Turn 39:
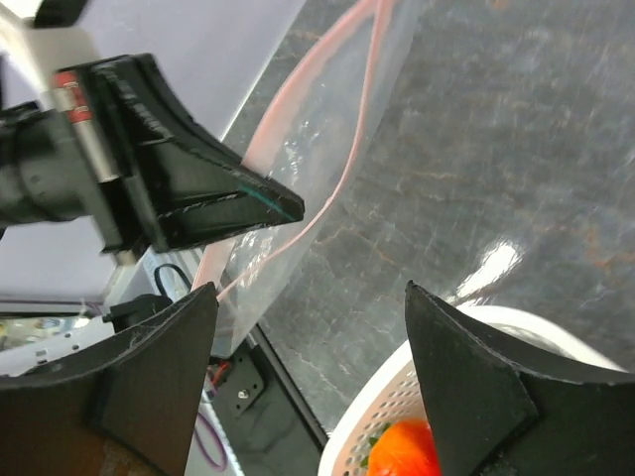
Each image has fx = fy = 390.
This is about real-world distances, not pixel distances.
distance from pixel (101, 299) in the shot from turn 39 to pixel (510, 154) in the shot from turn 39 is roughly 30.0 inches
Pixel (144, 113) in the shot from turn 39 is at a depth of 7.2 inches.
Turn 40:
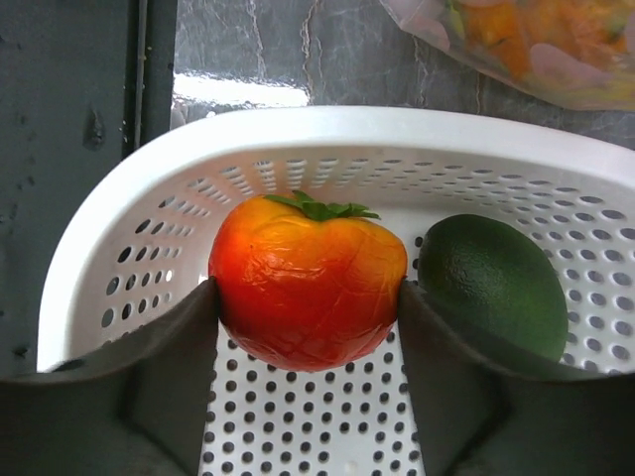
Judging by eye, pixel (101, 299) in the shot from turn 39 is 30.3 inches from the camera.
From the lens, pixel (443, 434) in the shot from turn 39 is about 4.2 inches away.
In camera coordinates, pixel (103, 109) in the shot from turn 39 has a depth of 7.0 inches.
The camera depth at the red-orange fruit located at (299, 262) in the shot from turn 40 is 4.9 inches.
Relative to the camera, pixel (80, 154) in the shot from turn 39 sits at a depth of 7.0 inches.
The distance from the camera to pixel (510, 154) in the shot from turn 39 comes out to 13.3 inches.
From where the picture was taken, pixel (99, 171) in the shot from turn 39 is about 7.2 inches away.
